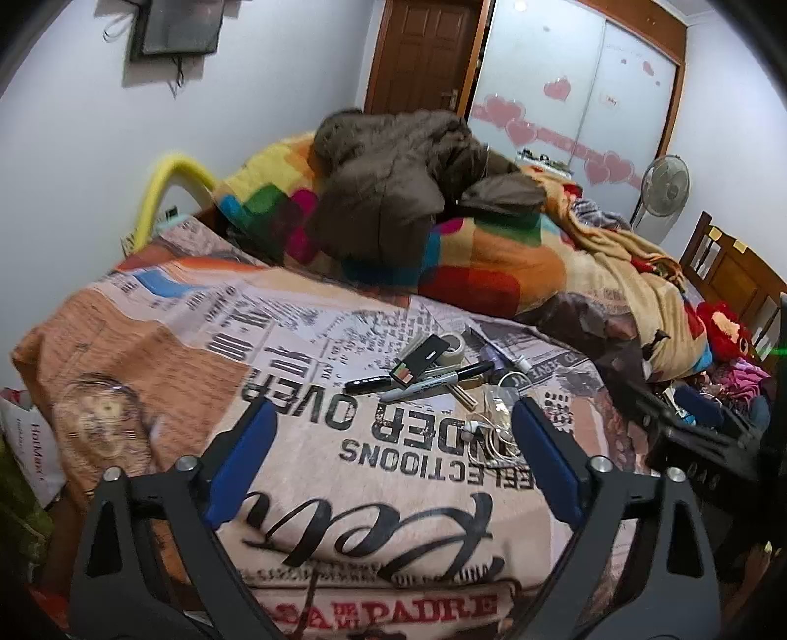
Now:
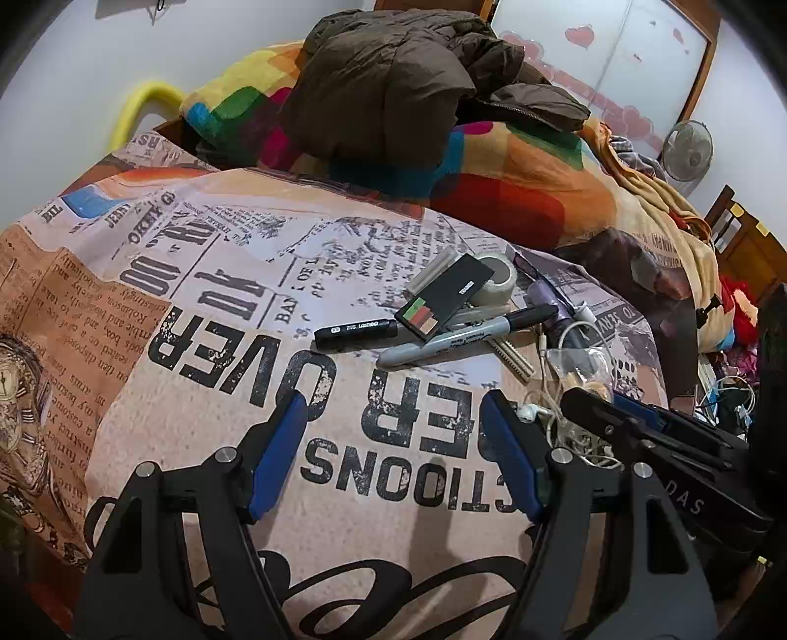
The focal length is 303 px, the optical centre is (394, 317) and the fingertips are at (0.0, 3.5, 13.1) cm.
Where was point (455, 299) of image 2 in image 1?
[424, 362]
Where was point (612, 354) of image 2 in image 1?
[546, 390]
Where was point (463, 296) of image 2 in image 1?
[429, 360]
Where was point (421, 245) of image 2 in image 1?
[407, 327]
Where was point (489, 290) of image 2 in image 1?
[446, 356]
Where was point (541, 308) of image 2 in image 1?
[483, 364]
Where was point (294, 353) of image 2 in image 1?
[333, 395]
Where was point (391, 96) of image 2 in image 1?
[384, 223]
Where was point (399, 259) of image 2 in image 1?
[392, 338]
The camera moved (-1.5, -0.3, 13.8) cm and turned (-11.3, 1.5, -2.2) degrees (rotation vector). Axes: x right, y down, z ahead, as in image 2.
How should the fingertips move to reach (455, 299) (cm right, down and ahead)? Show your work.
In image 1: (424, 362)
Lens distortion: small
Corrected for the turn = (424, 362) rotated by (11.3, -1.5, 2.2) degrees = (415, 303)
Disparity in x = 415 - 455 = -40 px
Pixels from centre = 415 - 394 = 21 px
Depth = (focal length · move right - pixels from centre · move ahead) / disparity = (303 · (-1.5) - 21 · 13.8) / (-40) = (-454.5 - 289.8) / (-40) = -744.3 / (-40) = 18.6 cm
Right of the camera = (x - centre x) · depth / focal length = (455 - 394) · 18.6 / 303 = 3.7 cm
Down from the camera = (y - centre y) · depth / focal length = (299 - 317) · 18.6 / 303 = -1.1 cm
Offset = (right, down, depth) - fingertips = (3.7, -1.1, 18.6) - (0.0, 3.5, 13.1) = (3.7, -4.6, 5.5) cm
Is that point where the fingertips would close? no
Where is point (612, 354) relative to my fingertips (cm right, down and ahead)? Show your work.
In image 1: (546, 390)
Lens distortion: too large to triangulate
Estimated depth ≈ 22.0 cm
Right of the camera ≈ 19.7 cm
Down from the camera ≈ 3.3 cm
Offset = (right, down, depth) - fingertips = (19.7, 3.3, 22.0) - (0.0, 3.5, 13.1) = (19.7, -0.2, 8.9) cm
Is that point where the fingertips would close? no
